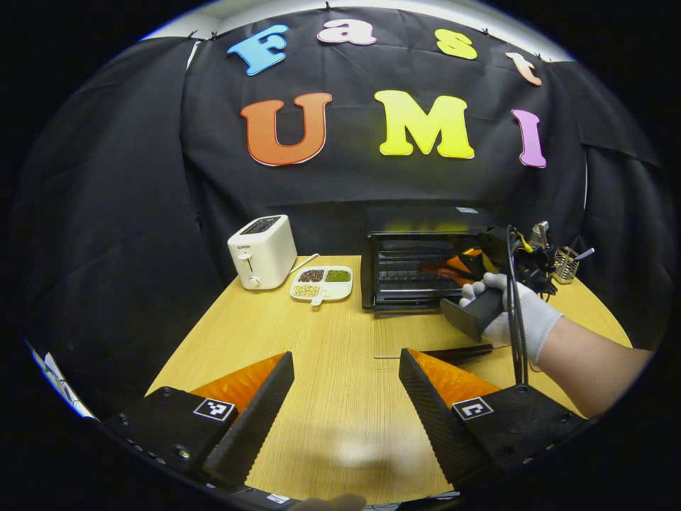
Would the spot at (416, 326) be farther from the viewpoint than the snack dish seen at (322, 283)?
No.
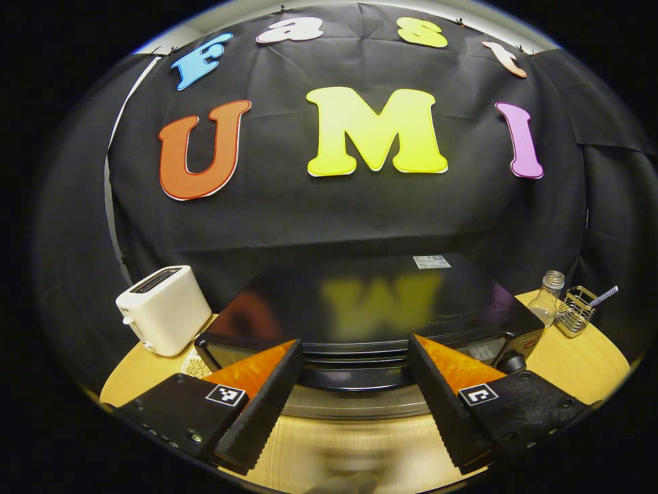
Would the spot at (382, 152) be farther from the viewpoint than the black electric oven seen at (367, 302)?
Yes.
